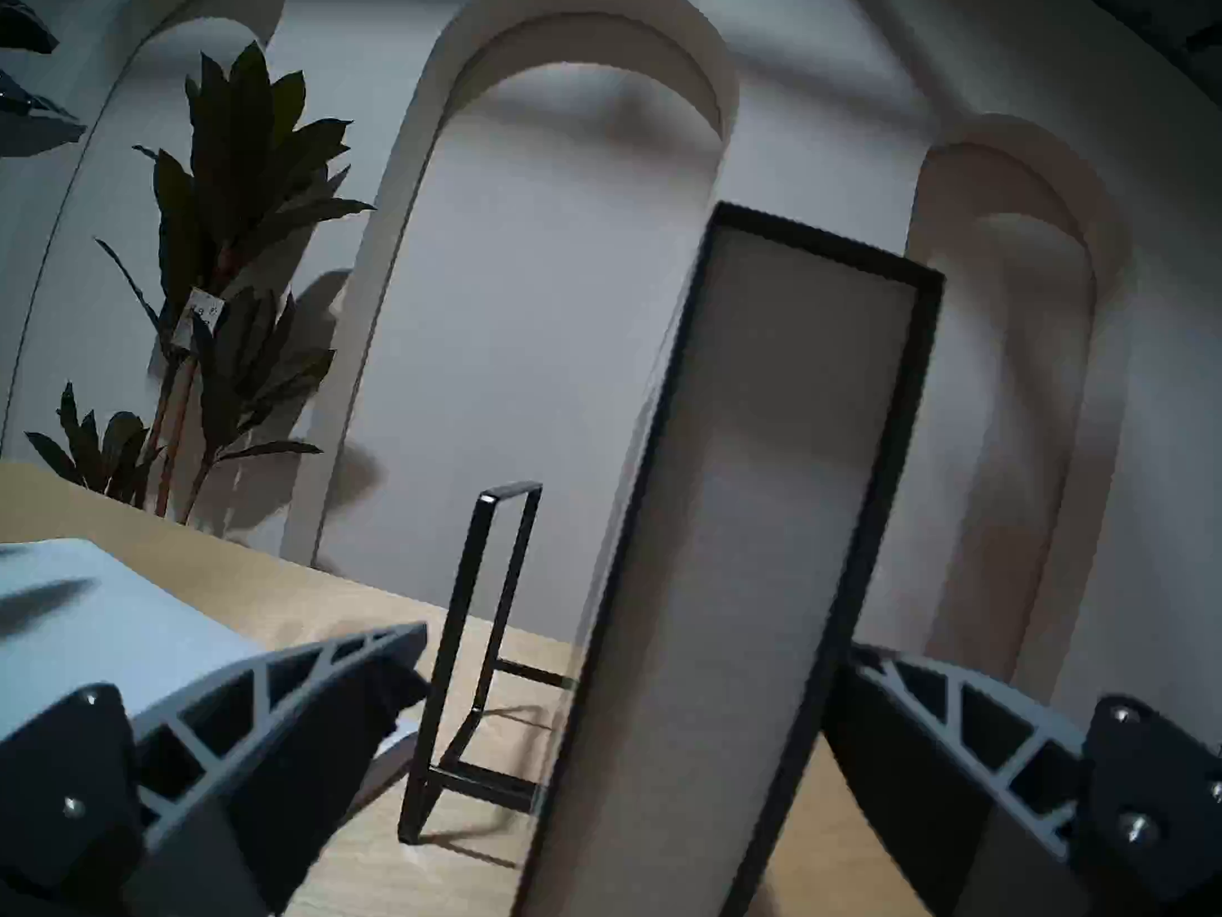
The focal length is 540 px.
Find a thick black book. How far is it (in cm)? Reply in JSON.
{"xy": [750, 517], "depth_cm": 9.3}
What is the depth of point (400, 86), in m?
1.23
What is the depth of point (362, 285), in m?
1.32
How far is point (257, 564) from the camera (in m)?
0.43
